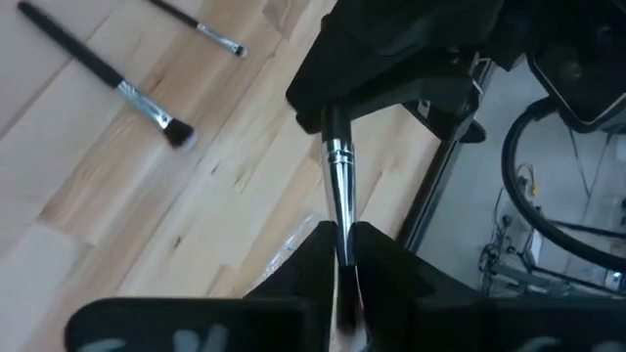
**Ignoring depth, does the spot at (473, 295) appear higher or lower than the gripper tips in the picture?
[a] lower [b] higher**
a

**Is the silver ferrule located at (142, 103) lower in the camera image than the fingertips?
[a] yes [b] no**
b

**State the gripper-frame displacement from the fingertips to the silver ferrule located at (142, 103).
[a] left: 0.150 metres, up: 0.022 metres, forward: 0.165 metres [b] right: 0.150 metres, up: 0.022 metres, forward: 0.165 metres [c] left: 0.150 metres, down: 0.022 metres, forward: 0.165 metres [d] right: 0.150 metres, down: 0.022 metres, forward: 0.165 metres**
a

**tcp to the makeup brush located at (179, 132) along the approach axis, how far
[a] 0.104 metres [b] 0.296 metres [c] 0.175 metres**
c

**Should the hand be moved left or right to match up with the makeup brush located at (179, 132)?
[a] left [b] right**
a

